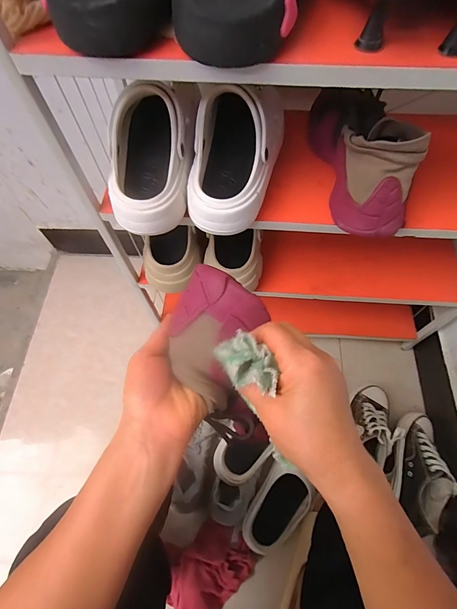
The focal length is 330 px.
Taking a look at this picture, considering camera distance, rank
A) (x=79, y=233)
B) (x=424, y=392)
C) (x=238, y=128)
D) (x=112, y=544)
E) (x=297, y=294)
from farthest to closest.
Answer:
(x=79, y=233), (x=424, y=392), (x=297, y=294), (x=238, y=128), (x=112, y=544)

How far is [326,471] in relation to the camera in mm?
215

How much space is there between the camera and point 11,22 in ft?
0.911

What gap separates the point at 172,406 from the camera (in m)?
0.261

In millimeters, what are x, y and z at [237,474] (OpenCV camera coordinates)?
(17, 322, 626)

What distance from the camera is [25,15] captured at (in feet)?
0.908

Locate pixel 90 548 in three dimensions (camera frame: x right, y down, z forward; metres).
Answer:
(-0.096, 0.170, 0.230)

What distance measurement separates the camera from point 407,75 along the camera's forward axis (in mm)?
267

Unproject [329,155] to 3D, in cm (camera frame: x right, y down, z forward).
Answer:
(14.0, -20.6, 45.8)

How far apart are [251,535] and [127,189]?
2.129ft

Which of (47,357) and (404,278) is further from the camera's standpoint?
(47,357)

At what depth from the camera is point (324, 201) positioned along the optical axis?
0.452m

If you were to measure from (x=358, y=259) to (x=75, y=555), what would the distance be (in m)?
0.596

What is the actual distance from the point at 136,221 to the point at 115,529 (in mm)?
306

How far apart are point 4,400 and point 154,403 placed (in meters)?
0.759

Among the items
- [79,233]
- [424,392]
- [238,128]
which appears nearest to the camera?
[238,128]

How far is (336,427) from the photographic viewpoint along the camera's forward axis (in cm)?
22.2

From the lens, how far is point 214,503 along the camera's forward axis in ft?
1.995

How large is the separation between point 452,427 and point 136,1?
0.828 m

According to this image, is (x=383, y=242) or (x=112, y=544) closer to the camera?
(x=112, y=544)

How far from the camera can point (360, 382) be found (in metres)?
0.838

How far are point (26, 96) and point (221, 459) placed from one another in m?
0.616

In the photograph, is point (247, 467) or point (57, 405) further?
point (57, 405)
